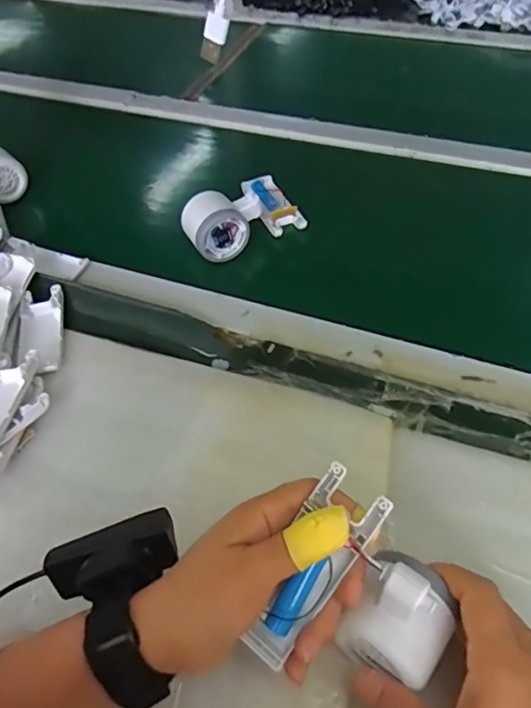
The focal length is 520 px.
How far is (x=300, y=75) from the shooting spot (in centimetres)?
94.9

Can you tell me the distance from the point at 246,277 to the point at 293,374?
1.532ft

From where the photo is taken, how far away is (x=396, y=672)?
0.277 metres

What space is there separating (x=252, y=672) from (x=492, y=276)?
2.298ft

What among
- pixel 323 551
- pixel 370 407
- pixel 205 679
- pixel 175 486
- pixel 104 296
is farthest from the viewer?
pixel 104 296

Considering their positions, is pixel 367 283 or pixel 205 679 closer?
pixel 205 679

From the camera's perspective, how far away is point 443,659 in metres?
0.292

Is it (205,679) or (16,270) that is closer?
(205,679)

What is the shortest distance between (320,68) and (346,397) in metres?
0.720

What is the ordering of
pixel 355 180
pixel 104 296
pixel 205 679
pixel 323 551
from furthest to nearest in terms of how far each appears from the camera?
pixel 355 180 → pixel 104 296 → pixel 205 679 → pixel 323 551

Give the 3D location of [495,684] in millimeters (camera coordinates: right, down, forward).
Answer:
(108, 154, 246)

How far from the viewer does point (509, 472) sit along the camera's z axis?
392 millimetres

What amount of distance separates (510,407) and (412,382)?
0.080m

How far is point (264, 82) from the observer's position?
0.988 m

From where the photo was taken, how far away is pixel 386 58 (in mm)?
835

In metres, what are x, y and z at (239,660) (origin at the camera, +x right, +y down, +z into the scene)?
(-0.016, 0.187, 0.319)

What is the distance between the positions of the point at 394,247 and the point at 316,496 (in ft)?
2.171

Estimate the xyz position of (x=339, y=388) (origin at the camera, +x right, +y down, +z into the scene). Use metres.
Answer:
(0.064, 0.029, 0.451)

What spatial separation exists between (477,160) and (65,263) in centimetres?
51.0

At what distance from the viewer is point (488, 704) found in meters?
0.242

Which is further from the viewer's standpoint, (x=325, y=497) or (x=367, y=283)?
(x=367, y=283)

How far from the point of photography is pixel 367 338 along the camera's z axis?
1.593 ft

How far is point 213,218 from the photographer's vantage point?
52.5 cm
